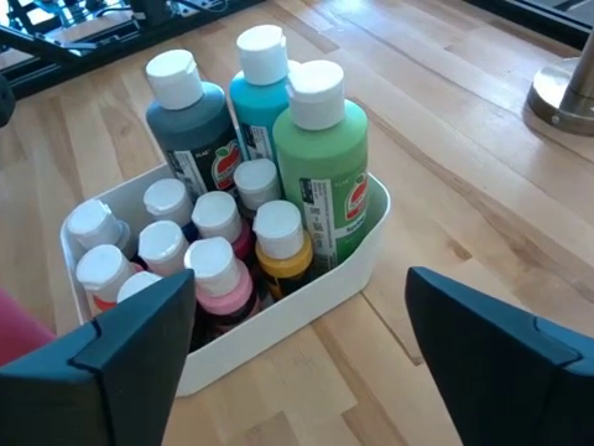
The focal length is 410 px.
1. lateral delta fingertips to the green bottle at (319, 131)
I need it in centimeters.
1.2 centimeters to the right
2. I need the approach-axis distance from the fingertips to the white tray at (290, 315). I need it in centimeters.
around 12.7 centimeters
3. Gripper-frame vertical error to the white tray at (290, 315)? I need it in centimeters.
9.4 centimeters down
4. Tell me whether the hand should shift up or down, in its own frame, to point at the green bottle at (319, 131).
up
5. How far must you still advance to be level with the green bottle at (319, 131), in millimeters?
around 105 millimeters
